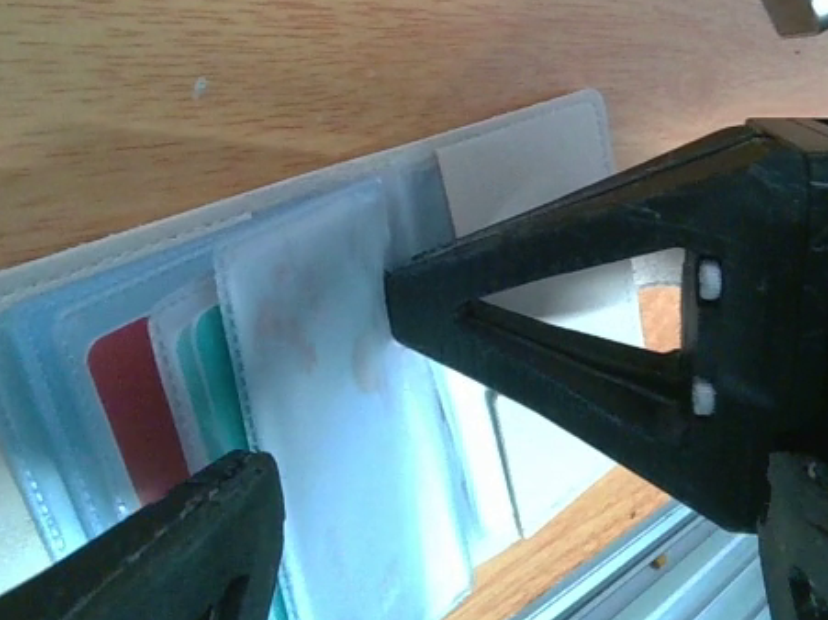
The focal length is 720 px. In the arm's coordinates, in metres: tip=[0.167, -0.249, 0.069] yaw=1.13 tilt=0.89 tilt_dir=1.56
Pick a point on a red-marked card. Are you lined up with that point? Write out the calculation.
Red-marked card: at (123, 367)
Spot straight below the gripper: (298, 395)
Gap right in the image ≈ -0.026 m
Gap up in the image ≈ 0.009 m
Image right, in the arm's axes = (cos(yaw), sin(yaw)) = (cos(1.13), sin(1.13)) = (0.427, 0.904)
Image up, in the arm's axes = (-sin(yaw), cos(yaw)) = (-0.904, 0.427)
Move = gap right × image right + gap up × image up = -0.026 × (0.427, 0.904) + 0.009 × (-0.904, 0.427) = (-0.019, -0.020) m
Target = tip + move = (0.167, -0.249) + (-0.019, -0.020) = (0.148, -0.269) m
Length of the move = √((-0.019)² + (-0.020)²) = 0.028 m
Lined up (within 0.02 m)? 0.028 ≥ 0.02, so no
